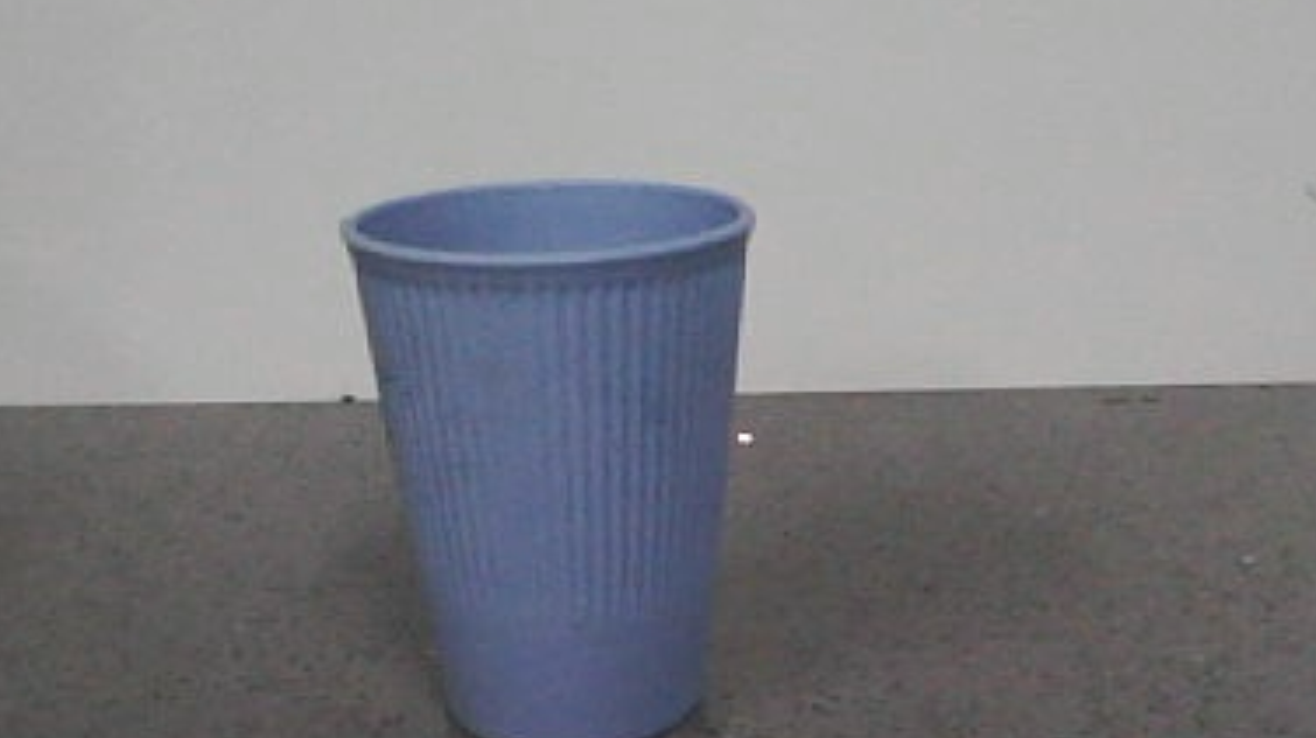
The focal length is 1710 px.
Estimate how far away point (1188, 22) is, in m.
0.55
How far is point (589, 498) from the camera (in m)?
0.32
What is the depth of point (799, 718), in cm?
36.5
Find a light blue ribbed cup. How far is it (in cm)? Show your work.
Location: (547, 320)
Edge pixels: (397, 466), (726, 466)
Size in pixels = 726 − 397 = 329 px
Real size ≈ 6.4 cm
Depth = focal length × real size / size in pixels = 1710 × 6.4 / 329 = 33.3 cm
